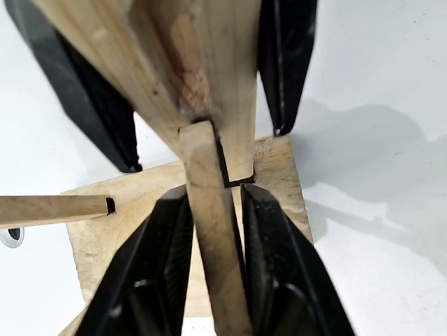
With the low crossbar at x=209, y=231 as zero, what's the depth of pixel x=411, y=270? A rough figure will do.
Depth-wise, pixel x=411, y=270 exceeds the low crossbar at x=209, y=231 by 0.09 metres.
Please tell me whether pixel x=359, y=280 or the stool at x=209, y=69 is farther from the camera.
From the camera's viewpoint, the farther of pixel x=359, y=280 and the stool at x=209, y=69 is pixel x=359, y=280.
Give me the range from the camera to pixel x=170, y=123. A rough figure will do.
Pixel x=170, y=123 appears at a camera distance of 0.08 metres.
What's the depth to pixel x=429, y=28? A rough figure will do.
The z-distance from the camera to pixel x=429, y=28 is 0.14 metres.
